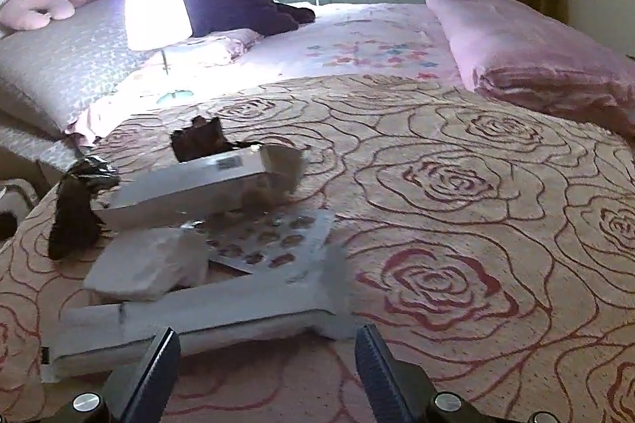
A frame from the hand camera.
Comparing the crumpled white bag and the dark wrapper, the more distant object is the dark wrapper.
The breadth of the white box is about 3.5 cm.
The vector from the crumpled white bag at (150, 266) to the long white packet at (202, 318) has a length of 4.3 cm.
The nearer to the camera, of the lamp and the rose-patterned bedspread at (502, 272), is the rose-patterned bedspread.
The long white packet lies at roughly 14.7 cm from the camera.
